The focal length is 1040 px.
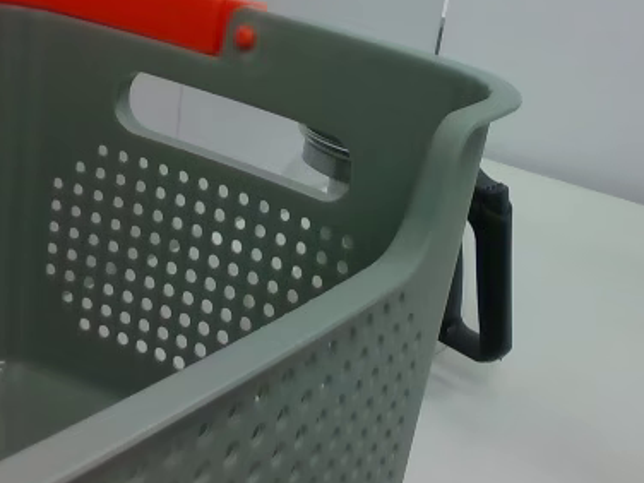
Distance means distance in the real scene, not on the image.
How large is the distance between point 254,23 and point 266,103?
3.0cm

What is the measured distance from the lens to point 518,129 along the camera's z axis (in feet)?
3.010

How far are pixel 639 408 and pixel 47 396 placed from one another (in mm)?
294

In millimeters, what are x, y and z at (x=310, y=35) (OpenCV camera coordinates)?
(-4, -75, 376)

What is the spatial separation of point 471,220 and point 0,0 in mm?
232

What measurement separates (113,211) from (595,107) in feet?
1.817

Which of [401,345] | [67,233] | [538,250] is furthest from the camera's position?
[538,250]

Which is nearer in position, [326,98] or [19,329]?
[326,98]

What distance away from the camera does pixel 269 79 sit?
39.0 cm

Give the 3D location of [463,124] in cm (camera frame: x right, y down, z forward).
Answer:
(3.8, -3.2, 27.7)

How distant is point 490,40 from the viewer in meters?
0.904

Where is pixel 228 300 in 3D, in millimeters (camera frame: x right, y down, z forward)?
(-38, 24, 423)

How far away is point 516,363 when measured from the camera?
0.566 metres

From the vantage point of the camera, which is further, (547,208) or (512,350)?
(547,208)

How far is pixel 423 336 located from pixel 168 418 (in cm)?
14.4

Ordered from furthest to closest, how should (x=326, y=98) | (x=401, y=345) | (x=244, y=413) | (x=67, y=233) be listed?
(x=67, y=233) → (x=326, y=98) → (x=401, y=345) → (x=244, y=413)

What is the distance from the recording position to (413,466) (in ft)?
1.522

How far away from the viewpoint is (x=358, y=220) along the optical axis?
38.1cm

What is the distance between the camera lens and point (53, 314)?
46.8 cm

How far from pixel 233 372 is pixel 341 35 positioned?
191 mm

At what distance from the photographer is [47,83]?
43.8 centimetres

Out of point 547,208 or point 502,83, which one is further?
point 547,208

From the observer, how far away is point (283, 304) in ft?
1.339
